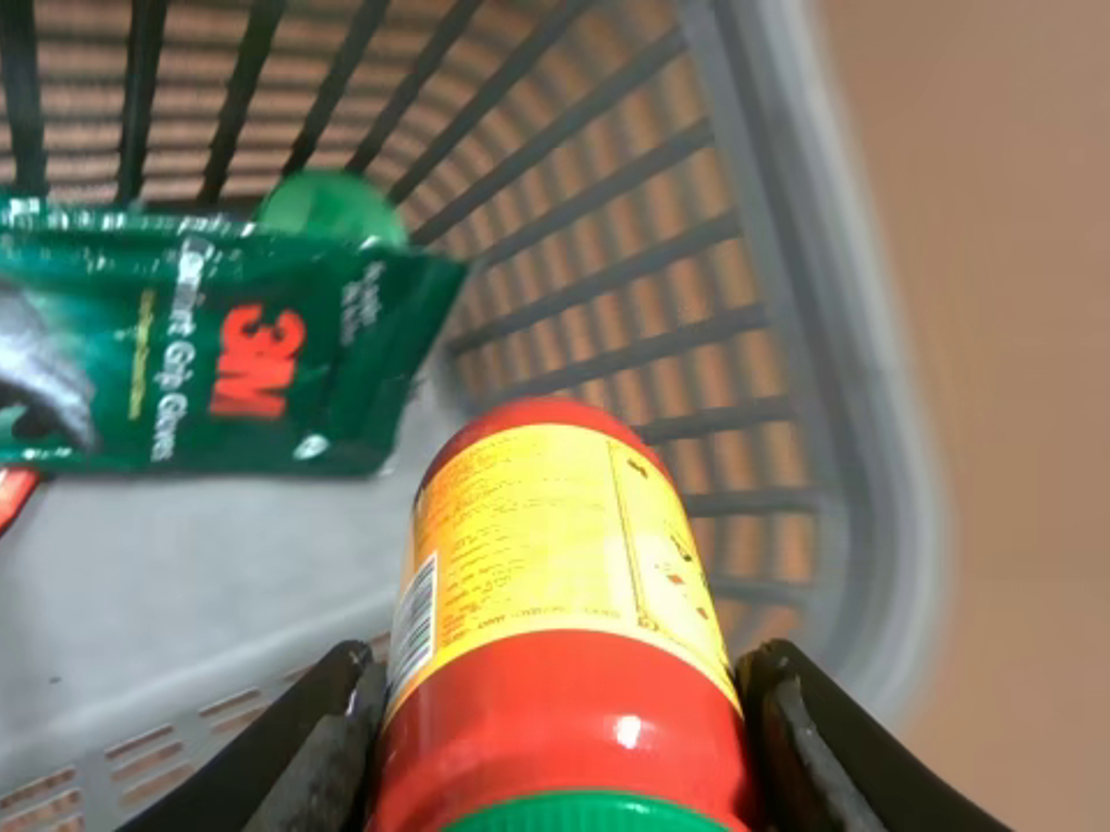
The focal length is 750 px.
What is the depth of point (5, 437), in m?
0.285
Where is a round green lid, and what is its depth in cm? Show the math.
Position in the image: (322, 204)
Edge pixels: (269, 196), (395, 213)
Size in pixels = sqrt((395 - 269)^2 + (213 - 196)^2) = 127 px
Actual size: about 5.3 cm
Distance = focal length * actual size / size in pixels = 750 * 5.3 / 127 = 31.3 cm
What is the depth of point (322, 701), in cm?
7.2
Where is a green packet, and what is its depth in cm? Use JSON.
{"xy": [65, 336], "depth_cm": 26.9}
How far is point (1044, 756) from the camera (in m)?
0.509
